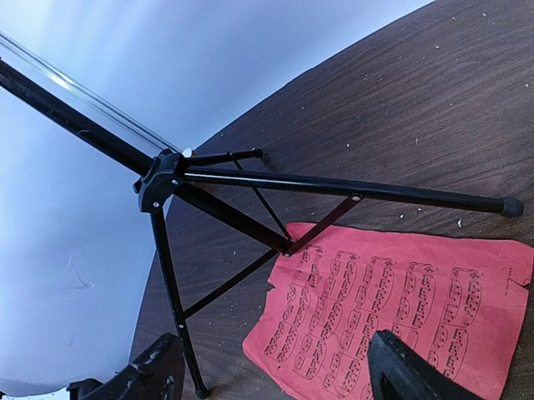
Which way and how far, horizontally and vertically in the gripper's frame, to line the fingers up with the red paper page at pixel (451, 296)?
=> 6.3 inches right / 3.0 inches down
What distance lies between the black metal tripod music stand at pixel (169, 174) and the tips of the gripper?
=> about 6.9 inches
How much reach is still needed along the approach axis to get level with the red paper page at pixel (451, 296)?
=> about 3.6 inches
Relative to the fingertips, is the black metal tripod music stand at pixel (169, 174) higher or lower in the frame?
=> higher
